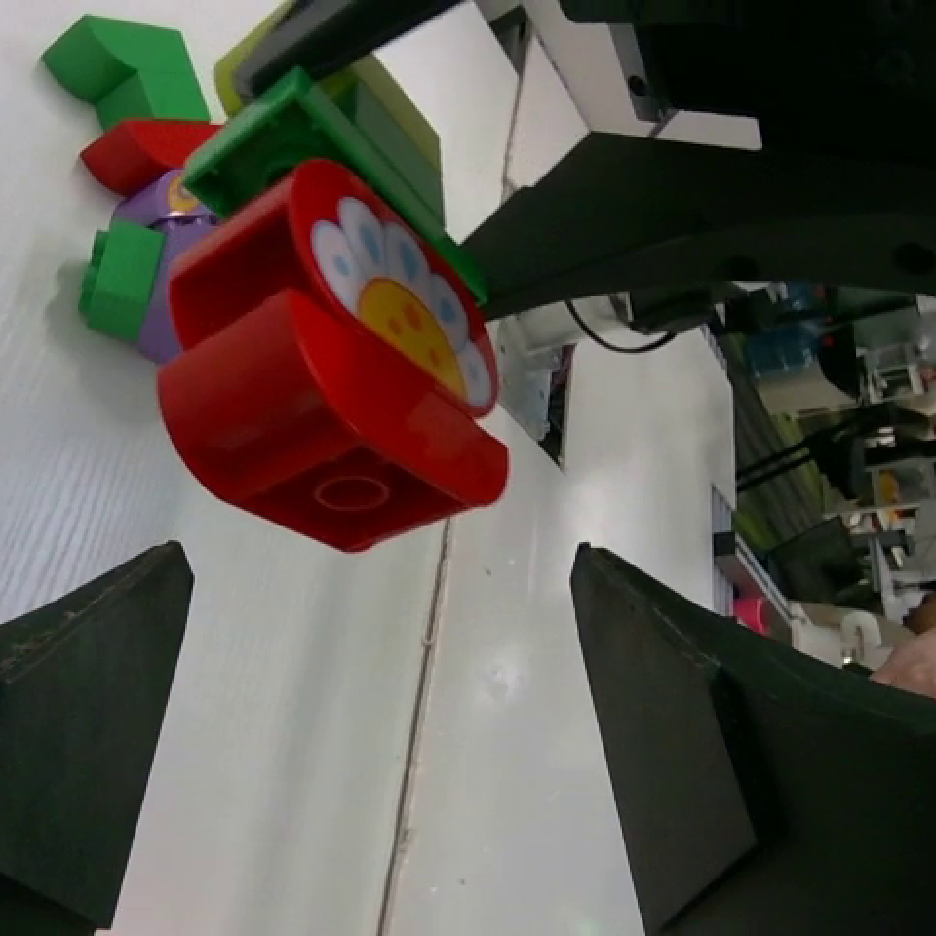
**Question:** Find the depth of the purple brick at 158,342. In inches, please.
**Answer:** 11.8 inches.

**Question:** How far must I translate sideways so my jaws align with the green brick at 123,264 (inches)?
**Answer:** 3.8 inches to the left.

**Question:** what sideways move puts the gripper in line with the purple brick at 158,342 (inches)?
**Answer:** 3.6 inches to the left.

**Question:** Would the hand remain short of the green brick at 123,264 following a 12 inches forward move along its axis? Answer yes or no.
**Answer:** No.

